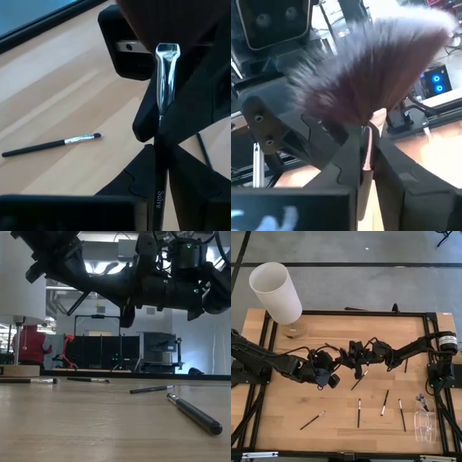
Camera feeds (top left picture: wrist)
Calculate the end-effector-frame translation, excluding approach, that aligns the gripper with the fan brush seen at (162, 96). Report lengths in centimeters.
Right 0.2 cm and up 3.2 cm
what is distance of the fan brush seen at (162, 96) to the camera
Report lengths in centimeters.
~9.6 cm
